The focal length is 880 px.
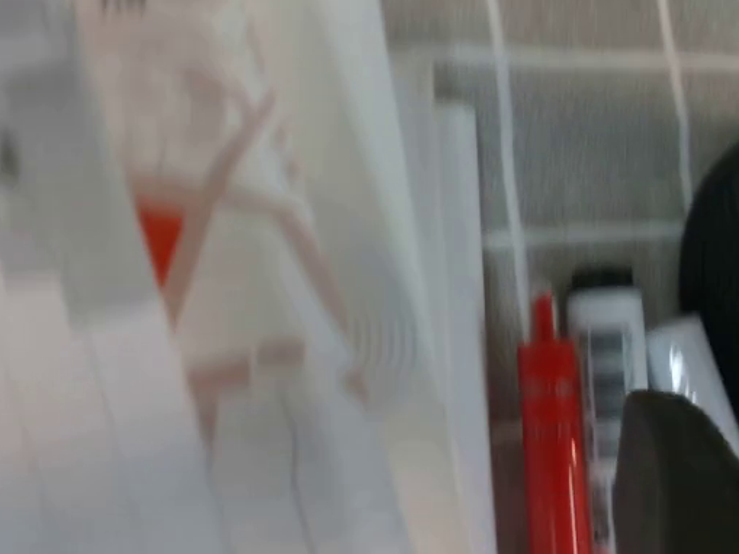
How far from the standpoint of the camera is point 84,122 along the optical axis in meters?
0.11

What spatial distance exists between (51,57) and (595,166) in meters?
0.13

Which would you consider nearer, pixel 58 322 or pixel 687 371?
pixel 58 322

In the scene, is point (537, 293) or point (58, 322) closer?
point (58, 322)

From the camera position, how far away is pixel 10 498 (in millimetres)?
100

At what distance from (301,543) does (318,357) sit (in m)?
0.03

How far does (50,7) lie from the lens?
0.11 metres

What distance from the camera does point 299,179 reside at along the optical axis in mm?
137

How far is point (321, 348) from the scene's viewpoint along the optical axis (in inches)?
5.24

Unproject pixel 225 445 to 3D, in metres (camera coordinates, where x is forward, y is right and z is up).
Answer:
(0.122, -0.020, -0.023)

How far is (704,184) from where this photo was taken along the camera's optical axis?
0.21 metres

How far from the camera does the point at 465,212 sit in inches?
7.27

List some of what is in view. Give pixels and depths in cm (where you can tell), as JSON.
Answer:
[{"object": "black mesh pen holder", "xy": [726, 279]}, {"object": "red marker", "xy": [555, 454], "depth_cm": 17.2}]

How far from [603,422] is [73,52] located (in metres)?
0.12

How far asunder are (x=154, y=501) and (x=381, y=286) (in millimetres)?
56

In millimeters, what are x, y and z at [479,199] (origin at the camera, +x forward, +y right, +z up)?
(188, 24, 17)

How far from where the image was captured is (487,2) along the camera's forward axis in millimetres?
196

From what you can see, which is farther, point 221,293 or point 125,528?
point 221,293
